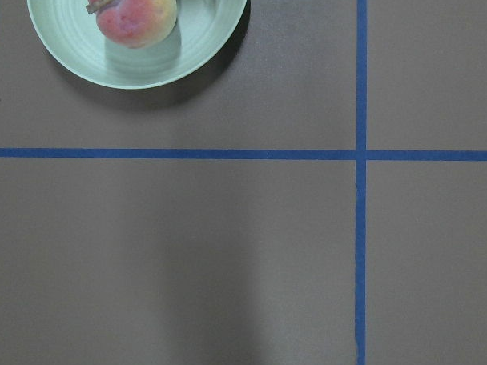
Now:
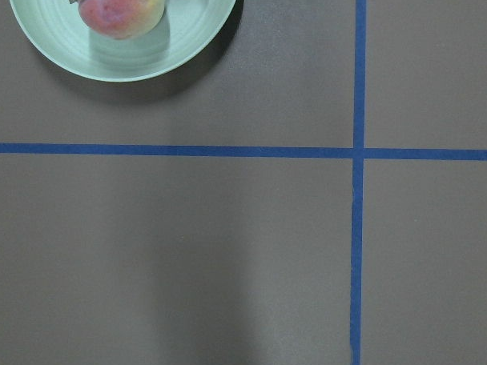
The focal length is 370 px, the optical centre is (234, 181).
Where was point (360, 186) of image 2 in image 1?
[363, 186]
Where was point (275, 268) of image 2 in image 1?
[281, 266]
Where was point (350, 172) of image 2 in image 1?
[353, 173]
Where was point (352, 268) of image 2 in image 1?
[357, 266]
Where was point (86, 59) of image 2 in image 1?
[101, 68]
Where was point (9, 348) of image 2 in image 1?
[26, 345]
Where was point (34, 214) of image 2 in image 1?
[51, 215]
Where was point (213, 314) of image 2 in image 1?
[222, 312]
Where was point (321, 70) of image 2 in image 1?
[324, 76]
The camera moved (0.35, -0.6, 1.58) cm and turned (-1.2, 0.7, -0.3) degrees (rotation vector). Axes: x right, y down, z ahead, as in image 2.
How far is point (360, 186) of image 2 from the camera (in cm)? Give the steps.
In image 1: (363, 186)
Lens distortion: small
With the camera's turn undone = (363, 186) rotated by (1.2, -0.7, 0.3) degrees = (358, 179)
Parallax in y = 179 - 186 = -7 px, too small to triangulate
Depth ≈ 35.9 cm
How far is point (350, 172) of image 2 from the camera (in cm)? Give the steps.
In image 1: (353, 173)
Lens distortion: small
With the camera's turn undone = (353, 173) rotated by (1.2, -0.7, 0.3) degrees = (348, 166)
Parallax in y = 166 - 172 = -6 px, too small to triangulate
Depth ≈ 36.0 cm
